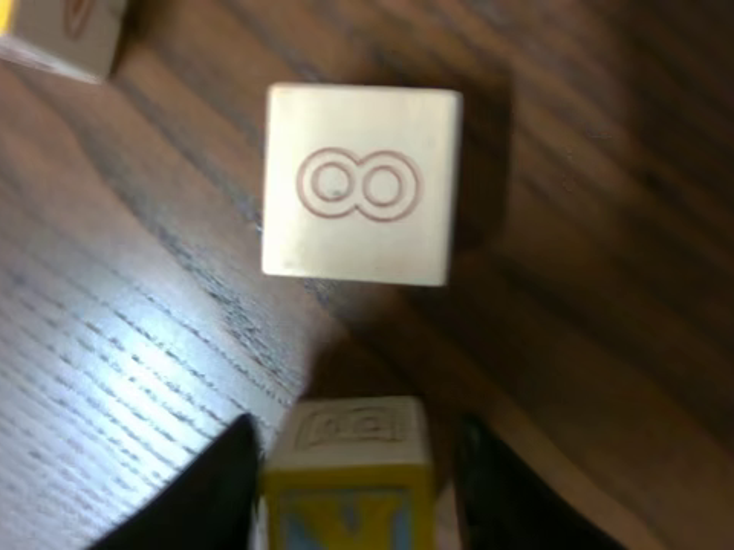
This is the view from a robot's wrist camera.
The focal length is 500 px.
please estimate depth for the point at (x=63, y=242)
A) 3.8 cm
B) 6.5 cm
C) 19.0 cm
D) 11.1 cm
D) 11.1 cm
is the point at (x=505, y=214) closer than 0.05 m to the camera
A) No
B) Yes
A) No
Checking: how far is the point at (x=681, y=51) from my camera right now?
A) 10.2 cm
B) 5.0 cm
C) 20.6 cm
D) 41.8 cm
A) 10.2 cm
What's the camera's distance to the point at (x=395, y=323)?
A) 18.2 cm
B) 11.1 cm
B) 11.1 cm
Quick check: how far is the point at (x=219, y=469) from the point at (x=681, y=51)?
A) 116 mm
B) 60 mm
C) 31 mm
A) 116 mm
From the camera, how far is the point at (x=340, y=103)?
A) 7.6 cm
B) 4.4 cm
A) 7.6 cm
